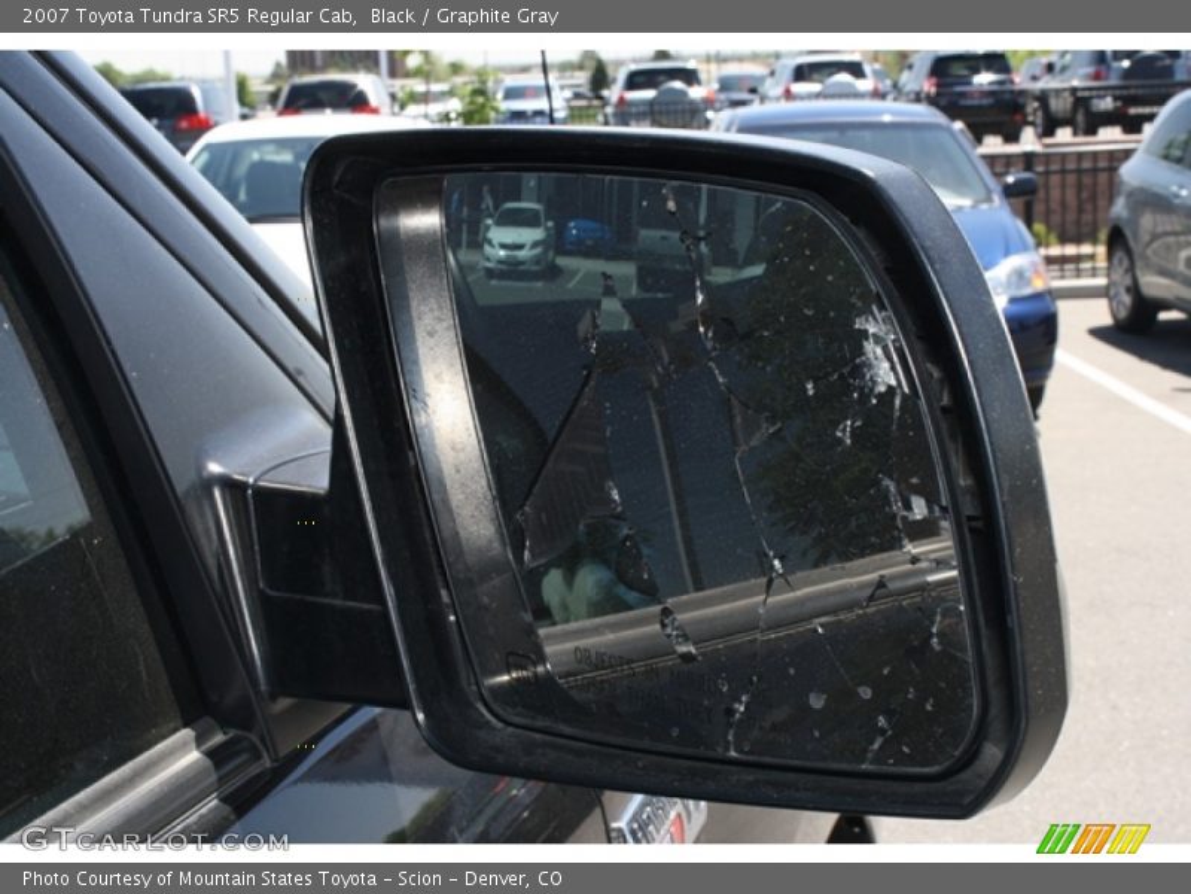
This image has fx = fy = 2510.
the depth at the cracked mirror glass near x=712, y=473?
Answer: 83.7 centimetres
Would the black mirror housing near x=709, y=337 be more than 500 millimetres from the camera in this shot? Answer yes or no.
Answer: yes
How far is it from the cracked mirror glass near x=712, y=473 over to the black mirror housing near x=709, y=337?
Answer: 4.5 centimetres
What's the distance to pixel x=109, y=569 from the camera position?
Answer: 85.6 centimetres
